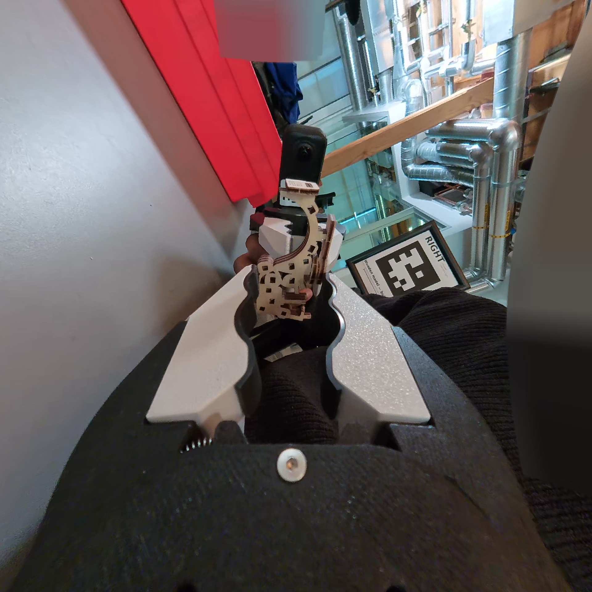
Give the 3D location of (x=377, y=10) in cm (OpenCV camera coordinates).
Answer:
(120.6, -421.4, 366.0)

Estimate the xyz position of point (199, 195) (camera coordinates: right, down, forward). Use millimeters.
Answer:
(-106, -111, 273)

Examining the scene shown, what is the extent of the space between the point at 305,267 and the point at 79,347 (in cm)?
11.1

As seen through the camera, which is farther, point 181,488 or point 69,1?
point 69,1

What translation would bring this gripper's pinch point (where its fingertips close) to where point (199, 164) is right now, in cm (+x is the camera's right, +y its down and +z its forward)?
(-12.0, -14.9, 15.6)

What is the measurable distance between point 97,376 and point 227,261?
19.4 cm

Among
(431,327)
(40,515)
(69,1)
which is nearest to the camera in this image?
(40,515)

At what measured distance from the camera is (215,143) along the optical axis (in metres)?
0.333

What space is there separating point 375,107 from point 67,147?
5850 mm

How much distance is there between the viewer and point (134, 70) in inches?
9.19

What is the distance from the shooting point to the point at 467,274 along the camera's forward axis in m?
3.012

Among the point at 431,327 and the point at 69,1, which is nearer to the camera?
the point at 69,1

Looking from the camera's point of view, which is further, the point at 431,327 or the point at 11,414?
the point at 431,327

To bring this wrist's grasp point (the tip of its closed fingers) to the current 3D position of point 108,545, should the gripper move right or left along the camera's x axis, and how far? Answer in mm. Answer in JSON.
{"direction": "left", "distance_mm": 30}

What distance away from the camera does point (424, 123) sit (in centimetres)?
244.8

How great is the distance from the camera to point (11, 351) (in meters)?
0.079

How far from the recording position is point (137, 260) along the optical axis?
14.6 cm

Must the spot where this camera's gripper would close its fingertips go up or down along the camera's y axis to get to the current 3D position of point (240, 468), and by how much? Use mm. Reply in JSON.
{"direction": "down", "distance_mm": 49}

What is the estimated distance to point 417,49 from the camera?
348.5 centimetres

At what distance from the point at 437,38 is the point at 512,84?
2268 millimetres

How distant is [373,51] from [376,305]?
5.407m

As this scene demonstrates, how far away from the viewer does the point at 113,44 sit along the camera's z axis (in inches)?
8.38

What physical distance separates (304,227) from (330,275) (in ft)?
0.478

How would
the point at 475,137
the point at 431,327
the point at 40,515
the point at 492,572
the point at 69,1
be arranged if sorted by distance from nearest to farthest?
the point at 492,572
the point at 40,515
the point at 69,1
the point at 431,327
the point at 475,137

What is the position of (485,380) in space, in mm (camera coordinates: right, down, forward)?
(173, 77, 227)

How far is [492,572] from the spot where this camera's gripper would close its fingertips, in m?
0.131

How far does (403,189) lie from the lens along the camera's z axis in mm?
4103
